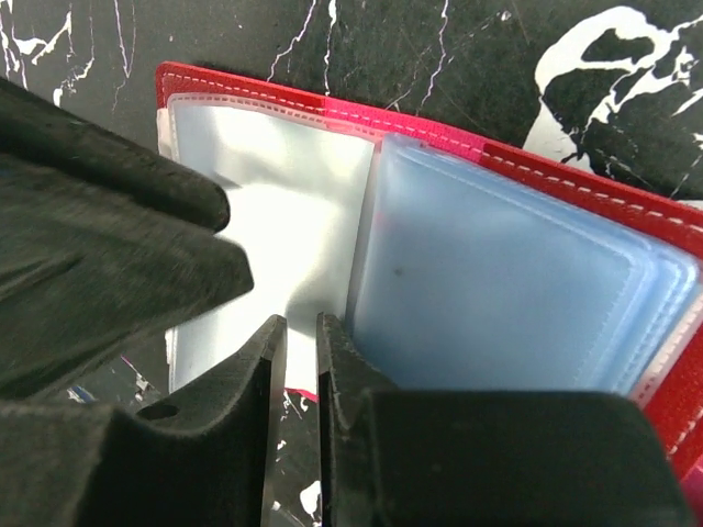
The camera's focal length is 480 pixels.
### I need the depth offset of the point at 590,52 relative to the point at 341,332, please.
That's about -1.3 inches.

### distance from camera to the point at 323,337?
Approximately 4.8 inches.

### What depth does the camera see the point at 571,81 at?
3.8 inches or so.

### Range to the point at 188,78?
Around 5.6 inches.

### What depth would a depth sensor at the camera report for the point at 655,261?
3.5 inches from the camera.

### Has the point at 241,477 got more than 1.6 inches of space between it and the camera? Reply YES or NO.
YES

